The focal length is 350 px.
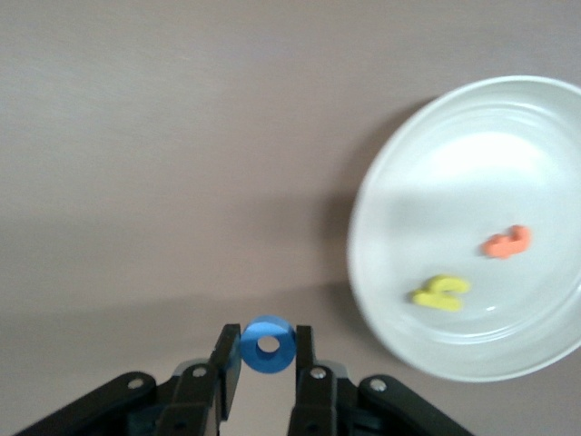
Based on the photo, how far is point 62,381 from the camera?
24.1cm

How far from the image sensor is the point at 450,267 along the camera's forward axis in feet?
0.797

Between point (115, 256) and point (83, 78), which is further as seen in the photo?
point (115, 256)

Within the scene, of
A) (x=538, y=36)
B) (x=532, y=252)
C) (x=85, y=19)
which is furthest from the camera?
(x=532, y=252)

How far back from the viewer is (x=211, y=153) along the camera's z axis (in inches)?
8.70

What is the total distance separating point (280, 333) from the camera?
14.7 cm

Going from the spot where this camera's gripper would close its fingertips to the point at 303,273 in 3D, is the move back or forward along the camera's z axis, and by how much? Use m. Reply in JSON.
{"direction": "forward", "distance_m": 0.076}

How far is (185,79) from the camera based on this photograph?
0.695 ft

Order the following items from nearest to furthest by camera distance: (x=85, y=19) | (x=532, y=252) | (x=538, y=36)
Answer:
(x=85, y=19) < (x=538, y=36) < (x=532, y=252)

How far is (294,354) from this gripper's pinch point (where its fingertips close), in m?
0.020

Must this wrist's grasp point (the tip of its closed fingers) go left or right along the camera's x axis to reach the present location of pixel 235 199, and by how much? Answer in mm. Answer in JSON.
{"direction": "left", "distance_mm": 26}

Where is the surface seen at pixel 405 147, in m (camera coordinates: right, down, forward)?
(0.069, -0.044, 0.215)

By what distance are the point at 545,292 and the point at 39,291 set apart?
349mm

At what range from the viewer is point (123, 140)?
0.707 feet

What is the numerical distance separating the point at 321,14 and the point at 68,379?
293 mm

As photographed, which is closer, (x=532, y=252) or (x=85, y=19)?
(x=85, y=19)

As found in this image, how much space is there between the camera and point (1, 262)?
0.731 ft

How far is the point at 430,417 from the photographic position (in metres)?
0.095

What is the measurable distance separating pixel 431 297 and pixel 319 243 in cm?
8.7

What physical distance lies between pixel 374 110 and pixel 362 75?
2.2cm

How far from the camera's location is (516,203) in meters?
0.239

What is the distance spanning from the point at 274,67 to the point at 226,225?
10.3 cm

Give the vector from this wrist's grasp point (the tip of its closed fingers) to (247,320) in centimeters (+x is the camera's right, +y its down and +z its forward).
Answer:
(-2.1, 1.0, 7.9)

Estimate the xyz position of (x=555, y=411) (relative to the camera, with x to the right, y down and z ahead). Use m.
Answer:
(0.207, 0.152, 0.275)

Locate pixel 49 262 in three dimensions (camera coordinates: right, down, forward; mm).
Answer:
(-157, 28, 225)

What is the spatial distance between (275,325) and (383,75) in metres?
0.166
